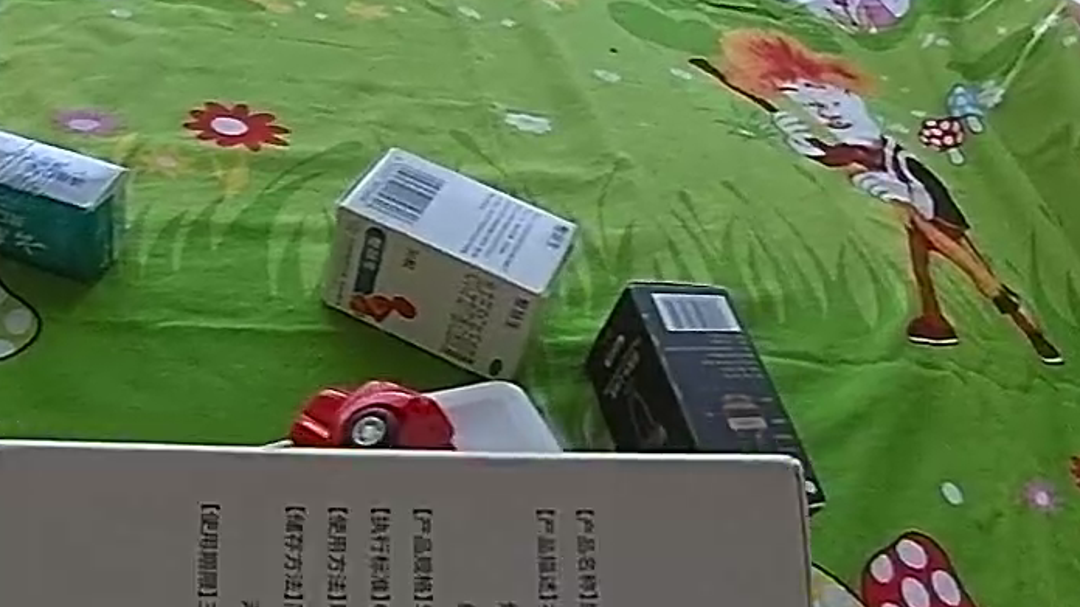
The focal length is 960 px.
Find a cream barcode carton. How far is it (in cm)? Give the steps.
Location: (435, 256)
Edge pixels: (337, 215), (539, 304)
Span in the image = sqrt((539 - 337)^2 + (304 - 215)^2) = 221 px
Actual span ≈ 6.5 cm
Distance from the camera = focal length * actual span / span in the image = 960 * 6.5 / 221 = 28.2 cm
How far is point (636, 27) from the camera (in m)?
0.490
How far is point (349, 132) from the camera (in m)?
0.366
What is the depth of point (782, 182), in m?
0.419
